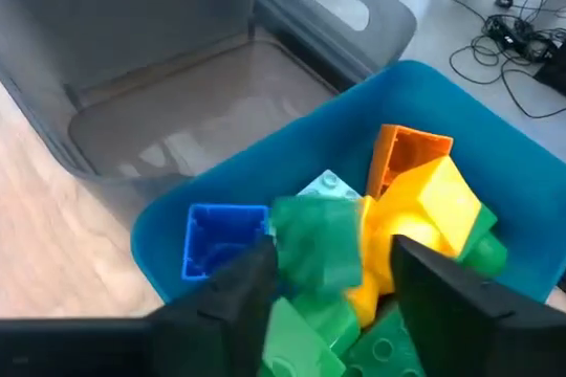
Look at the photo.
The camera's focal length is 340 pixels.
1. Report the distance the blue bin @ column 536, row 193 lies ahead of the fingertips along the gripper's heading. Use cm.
About 6.7 cm along the axis.
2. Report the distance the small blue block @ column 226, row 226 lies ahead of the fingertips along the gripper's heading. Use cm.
About 2.3 cm along the axis.
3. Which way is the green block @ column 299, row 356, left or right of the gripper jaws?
Looks like left.
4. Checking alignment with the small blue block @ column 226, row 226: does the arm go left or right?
Going by the photo, left.
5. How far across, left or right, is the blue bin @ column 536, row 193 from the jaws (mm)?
About 112 mm to the right, I think.
